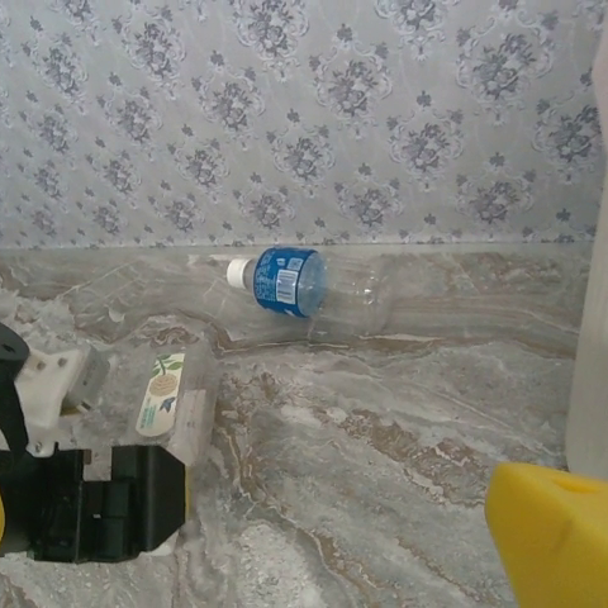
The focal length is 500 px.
Prompt: Can you see if the bottle near <342, 291> is left of the fingertips?
Response: No

Prompt: Tell me the distance from the camera to the bottle near <342, 291>.
Response: 48.8 cm from the camera.

